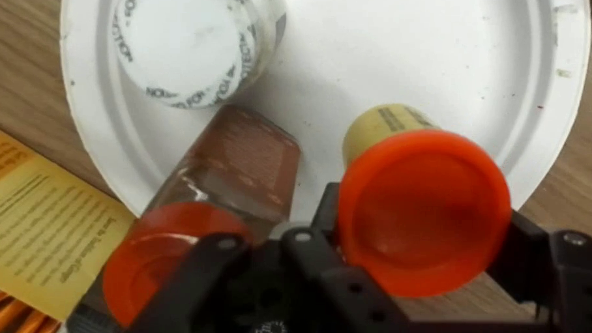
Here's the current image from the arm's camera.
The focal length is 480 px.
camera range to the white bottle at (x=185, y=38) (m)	0.131
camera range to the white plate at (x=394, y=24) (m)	0.208
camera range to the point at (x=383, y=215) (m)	0.141
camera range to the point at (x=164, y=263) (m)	0.137
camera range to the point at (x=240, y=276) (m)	0.116
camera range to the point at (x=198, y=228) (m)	0.138
